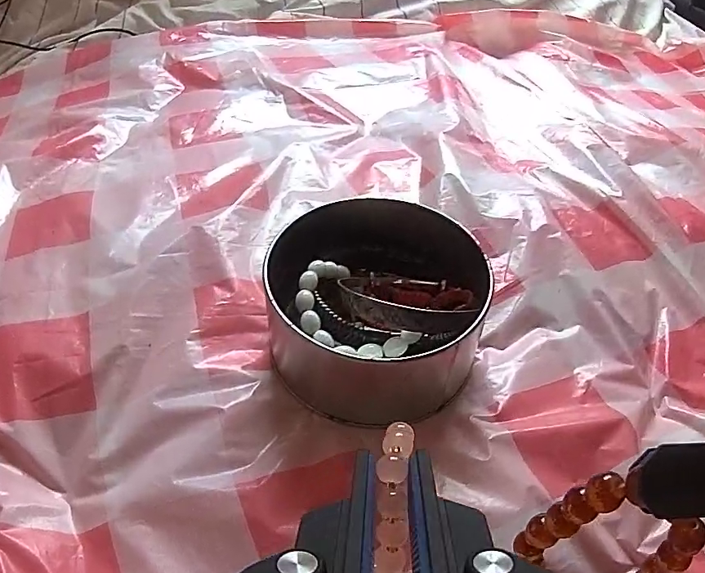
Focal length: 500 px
Q1. what is distance of the crinkled pink-and-white checked plastic sheet at [45, 363] to the camera
No need to be exact.
A1. 205 mm

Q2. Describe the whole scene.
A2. A round metal container holding white beads and other jewellery-like items sits on a shiny, wrinkled plastic sheet with a red and white checked pattern. In the foreground, a dark gripper holds a strand of translucent pinkish beads. A string of amber-coloured beads is at the lower right, beside a black object, and striped fabric shows along the top edge.

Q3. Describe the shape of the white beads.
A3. The white beads are rounded, somewhat like little balls or ovals.

Q4. How far from the crinkled pink-and-white checked plastic sheet at [45, 363] is the round metal tin at [380, 383]? No need to be exact.
A4. 157 mm

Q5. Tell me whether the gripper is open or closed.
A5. The gripper is closed around a strand of translucent pinkish beads.

Q6. Depth reading at the round metal tin at [380, 383]? No need to be exact.
A6. 186 mm

